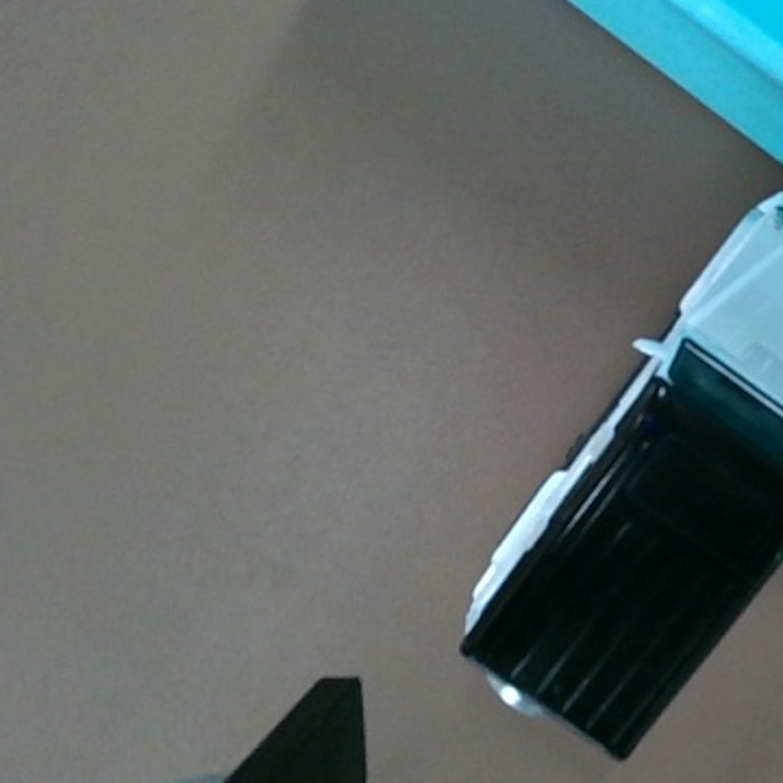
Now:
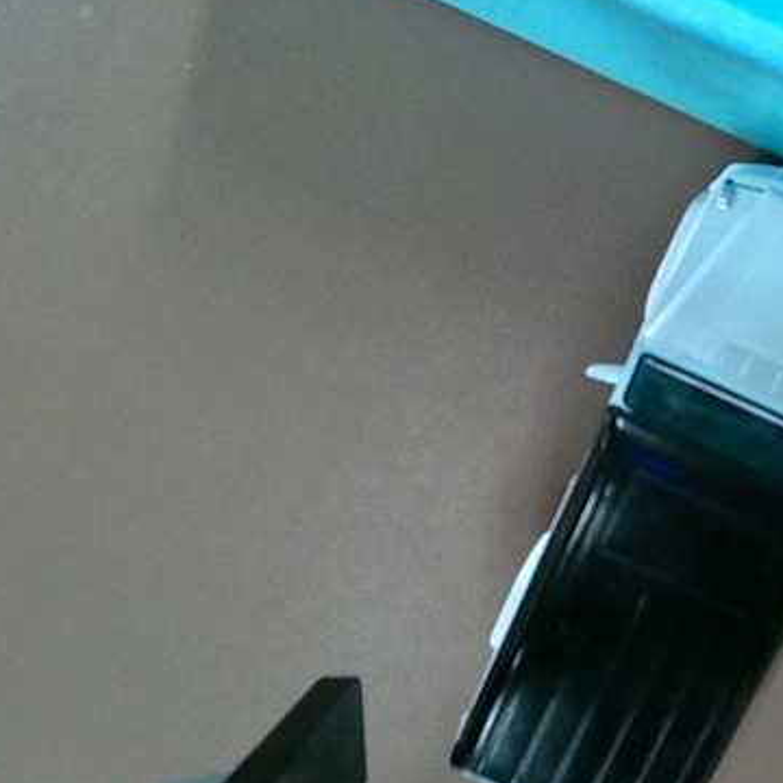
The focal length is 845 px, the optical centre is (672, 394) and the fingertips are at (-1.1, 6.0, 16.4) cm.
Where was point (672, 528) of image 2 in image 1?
[689, 485]
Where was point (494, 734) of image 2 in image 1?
[502, 632]
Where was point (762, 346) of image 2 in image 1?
[782, 351]
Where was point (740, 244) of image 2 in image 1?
[781, 262]
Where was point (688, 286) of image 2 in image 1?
[731, 288]
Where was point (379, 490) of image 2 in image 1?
[407, 410]
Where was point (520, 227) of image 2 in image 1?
[582, 202]
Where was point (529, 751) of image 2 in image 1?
[530, 651]
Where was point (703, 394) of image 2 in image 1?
[727, 381]
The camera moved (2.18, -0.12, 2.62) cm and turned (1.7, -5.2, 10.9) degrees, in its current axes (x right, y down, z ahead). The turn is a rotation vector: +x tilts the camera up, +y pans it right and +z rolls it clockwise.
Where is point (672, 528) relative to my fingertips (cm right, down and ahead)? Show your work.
Same point in image 1: (689, 485)
Lens distortion: small
Without the rotation = (689, 485) rotated by (-1.7, 5.2, -10.9) degrees = (785, 499)
Shift in x = 785 - 672 = 113 px
Pixels from centre = 785 - 672 = 113 px
Depth = (focal length * move right - pixels from centre * move ahead) / shift = (845 * 2.18 - 113 * 2.62) / 113 = (1842.1 - 296.06) / 113 = 1546.04 / 113 = 13.7 cm
Right of the camera = (x - centre x) * depth / focal length = (672 - 672) * 13.7 / 845 = 0.0 cm
Down from the camera = (y - centre y) * depth / focal length = (528 - 394) * 13.7 / 845 = 2.2 cm
Offset = (right, down, depth) - fingertips = (0.0, 2.2, 13.7) - (-1.1, 6.0, 16.4) = (1.1, -3.8, -2.7) cm
Would closing now pinch that exact spot? no
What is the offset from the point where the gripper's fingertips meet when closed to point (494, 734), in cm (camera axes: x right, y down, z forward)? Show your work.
Same point in image 1: (502, 632)
Lens distortion: small
Without the rotation = (502, 632) rotated by (-1.7, 5.2, -10.9) degrees = (629, 677)
Shift in x = 629 - 494 = 135 px
Pixels from centre = 629 - 672 = -43 px
Depth = (focal length * move right - pixels from centre * move ahead) / shift = (845 * 2.18 - (-43) * 2.62) / 135 = (1842.1 - (-112.66)) / 135 = 1954.76 / 135 = 14.5 cm
Right of the camera = (x - centre x) * depth / focal length = (494 - 672) * 14.5 / 845 = -3.1 cm
Down from the camera = (y - centre y) * depth / focal length = (734 - 394) * 14.5 / 845 = 5.8 cm
Offset = (right, down, depth) - fingertips = (-3.1, 5.8, 14.5) - (-1.1, 6.0, 16.4) = (-2.0, -0.2, -1.9) cm
Would closing now pinch that exact spot? yes
